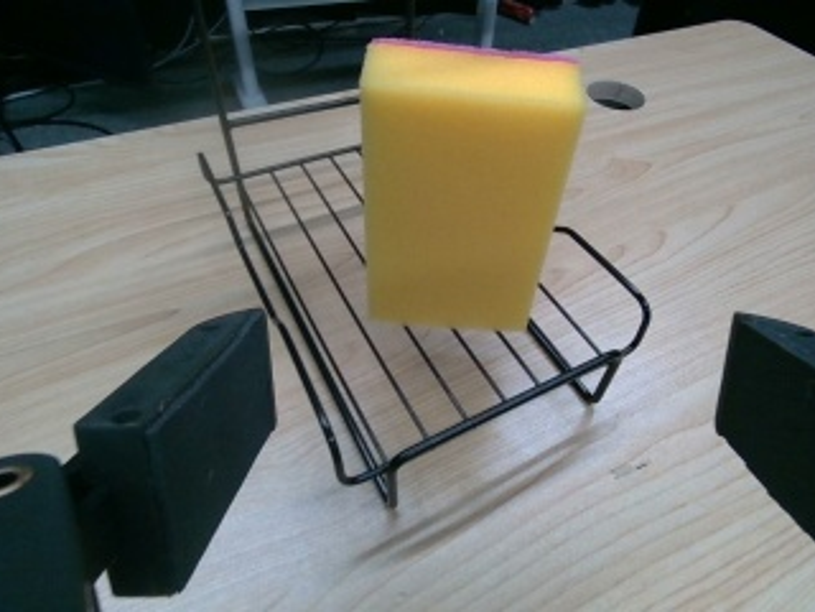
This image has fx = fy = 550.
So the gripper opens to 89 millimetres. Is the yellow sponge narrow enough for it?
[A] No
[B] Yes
B
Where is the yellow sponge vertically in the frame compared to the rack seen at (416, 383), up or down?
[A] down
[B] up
B
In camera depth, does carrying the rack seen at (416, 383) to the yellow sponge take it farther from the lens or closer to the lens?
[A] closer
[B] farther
A
